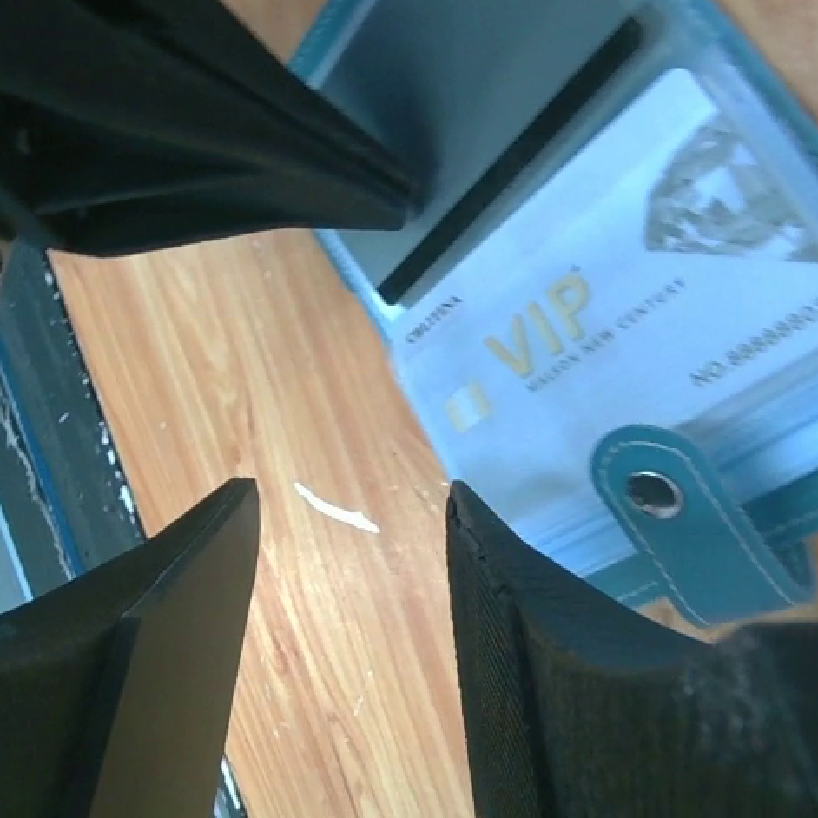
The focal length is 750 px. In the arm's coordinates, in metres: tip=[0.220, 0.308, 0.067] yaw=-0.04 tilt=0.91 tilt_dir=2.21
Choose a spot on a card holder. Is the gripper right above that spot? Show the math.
Card holder: pixel (702, 367)
Going straight down, the gripper lands at: (444, 456)
Error right in the image: about 0.056 m
Error up in the image: about 0.027 m
Image right, in the arm's axes = (cos(yaw), sin(yaw)) = (cos(-0.04), sin(-0.04)) = (0.999, -0.040)
Image up, in the arm's axes = (-sin(yaw), cos(yaw)) = (0.040, 0.999)
Move = error right * image right + error up * image up = 0.056 * (0.999, -0.040) + 0.027 * (0.040, 0.999) = (0.057, 0.025) m
New position = tip + move = (0.220, 0.308) + (0.057, 0.025) = (0.277, 0.333) m
Length of the move = sqrt(0.057^2 + 0.025^2) = 0.062 m
Lined up (within 0.02 m)? 0.062 >= 0.02, so no
